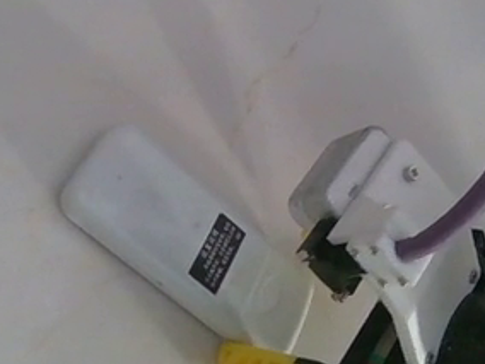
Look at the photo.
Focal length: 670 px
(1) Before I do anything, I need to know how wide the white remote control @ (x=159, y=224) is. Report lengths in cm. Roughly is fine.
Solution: 5 cm.
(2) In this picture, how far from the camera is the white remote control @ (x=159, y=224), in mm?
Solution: 298 mm.
